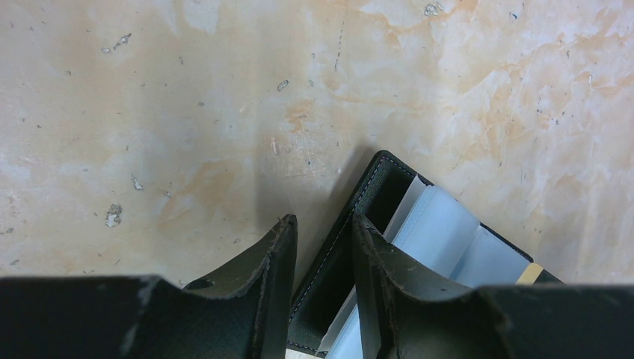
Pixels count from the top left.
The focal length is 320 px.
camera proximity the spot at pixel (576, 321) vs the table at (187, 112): spot at pixel (576, 321)
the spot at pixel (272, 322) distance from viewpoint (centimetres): 8.2
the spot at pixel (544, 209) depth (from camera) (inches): 8.8
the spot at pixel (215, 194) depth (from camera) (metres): 0.138
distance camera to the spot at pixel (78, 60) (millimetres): 112
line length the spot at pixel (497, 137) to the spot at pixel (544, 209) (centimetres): 7.4
